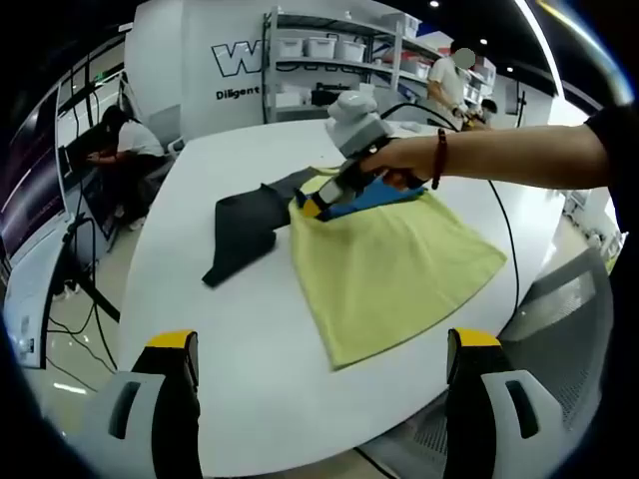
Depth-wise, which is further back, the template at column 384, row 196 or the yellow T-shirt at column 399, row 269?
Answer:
The template.
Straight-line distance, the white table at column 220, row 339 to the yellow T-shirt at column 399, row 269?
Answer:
25 cm.
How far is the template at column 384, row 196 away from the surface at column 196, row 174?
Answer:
51 cm.
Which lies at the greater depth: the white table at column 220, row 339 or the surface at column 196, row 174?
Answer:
The surface at column 196, row 174.
